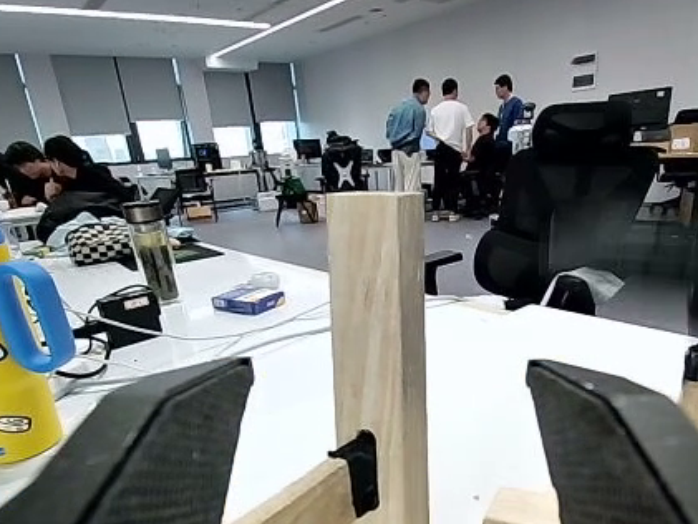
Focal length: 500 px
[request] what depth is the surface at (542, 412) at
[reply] 8.7 cm.
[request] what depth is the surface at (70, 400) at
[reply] 59.2 cm.
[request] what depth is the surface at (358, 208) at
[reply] 18.9 cm.
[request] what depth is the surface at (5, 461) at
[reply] 46.7 cm.
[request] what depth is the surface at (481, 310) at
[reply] 74.7 cm.
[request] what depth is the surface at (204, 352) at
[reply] 69.4 cm.
